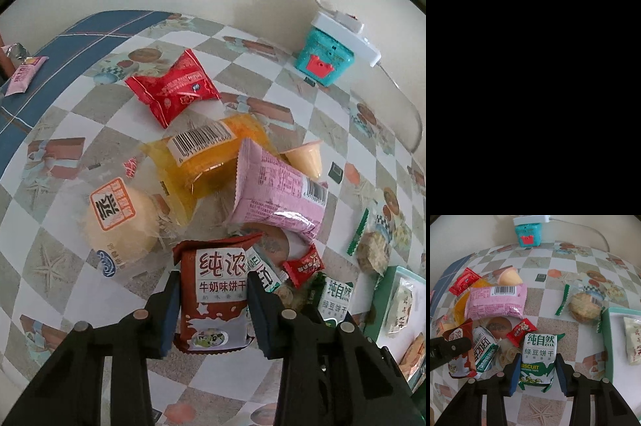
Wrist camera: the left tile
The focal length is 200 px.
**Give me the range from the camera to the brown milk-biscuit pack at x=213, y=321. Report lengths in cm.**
10.1 centimeters

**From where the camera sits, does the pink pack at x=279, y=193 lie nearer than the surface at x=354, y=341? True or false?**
false

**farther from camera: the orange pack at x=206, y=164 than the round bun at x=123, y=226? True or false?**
true

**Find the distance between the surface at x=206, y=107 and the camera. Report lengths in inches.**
7.8 inches

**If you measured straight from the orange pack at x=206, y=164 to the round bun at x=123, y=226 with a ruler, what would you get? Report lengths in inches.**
2.7 inches

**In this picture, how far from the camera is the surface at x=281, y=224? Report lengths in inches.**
5.7 inches

